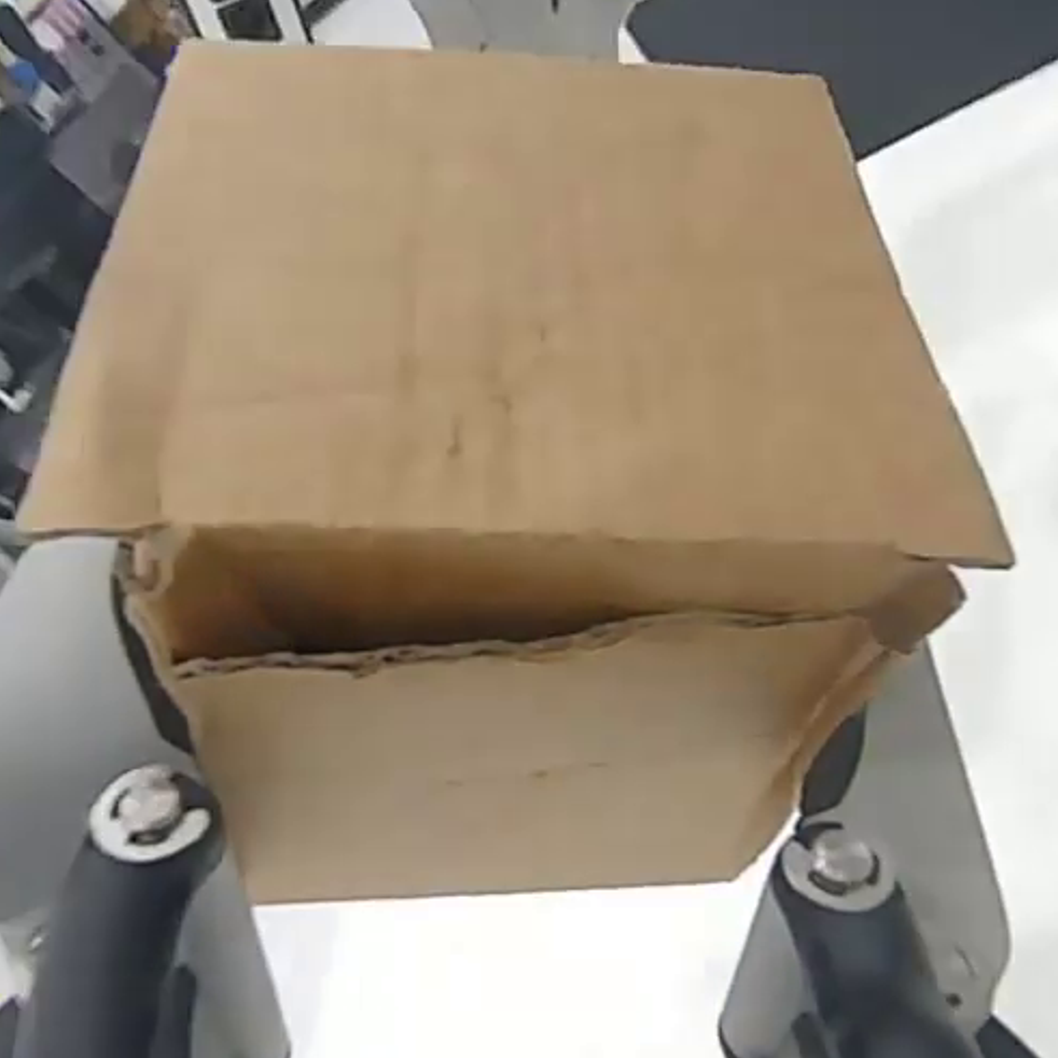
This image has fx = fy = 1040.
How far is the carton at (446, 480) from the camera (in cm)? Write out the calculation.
True size ≈ 8.5 cm
Edges: (34, 469), (991, 495)
Size in the image = √((991 − 34)² + (495 − 469)²) = 957 px
Distance from the camera = focal length × true size ÷ size in the image = 1040 × 8.5 ÷ 957 = 9.2 cm
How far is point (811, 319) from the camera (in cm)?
10.5
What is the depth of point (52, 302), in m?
3.980
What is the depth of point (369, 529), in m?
0.086
